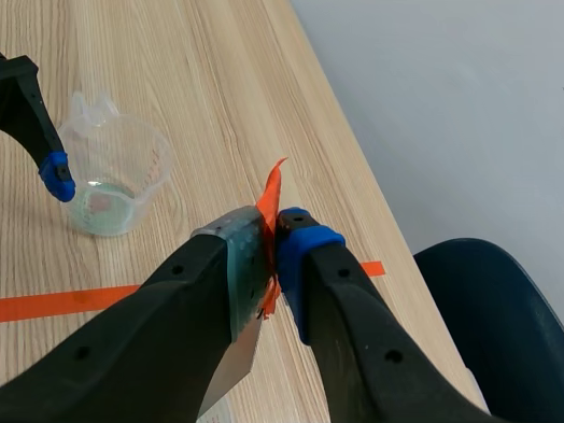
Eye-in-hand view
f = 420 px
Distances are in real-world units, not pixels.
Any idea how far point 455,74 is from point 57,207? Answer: around 804 mm
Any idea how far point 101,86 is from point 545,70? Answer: around 821 mm
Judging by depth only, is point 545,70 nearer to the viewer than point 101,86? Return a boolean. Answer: false
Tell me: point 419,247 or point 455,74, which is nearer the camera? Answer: point 455,74
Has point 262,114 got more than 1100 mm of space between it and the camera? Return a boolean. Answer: false
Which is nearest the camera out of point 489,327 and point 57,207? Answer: point 57,207
